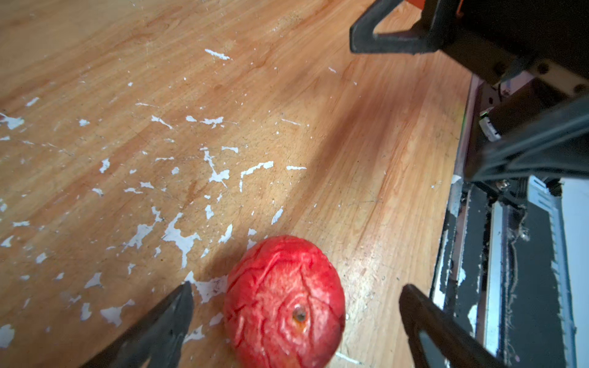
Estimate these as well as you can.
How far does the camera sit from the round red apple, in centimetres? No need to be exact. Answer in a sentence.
From the lens, the round red apple is about 9 cm away.
